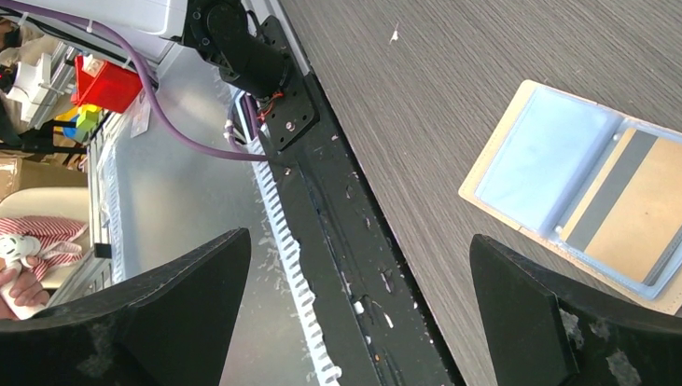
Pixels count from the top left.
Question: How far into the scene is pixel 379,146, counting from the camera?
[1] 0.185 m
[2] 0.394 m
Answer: [2]

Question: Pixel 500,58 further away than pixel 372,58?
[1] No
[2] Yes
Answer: [1]

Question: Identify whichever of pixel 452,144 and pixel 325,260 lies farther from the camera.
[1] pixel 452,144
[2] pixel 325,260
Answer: [2]

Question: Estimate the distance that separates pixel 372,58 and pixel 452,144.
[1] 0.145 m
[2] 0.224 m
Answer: [1]

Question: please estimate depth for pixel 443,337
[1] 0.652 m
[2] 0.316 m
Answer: [2]

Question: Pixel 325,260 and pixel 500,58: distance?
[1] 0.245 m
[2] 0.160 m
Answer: [1]

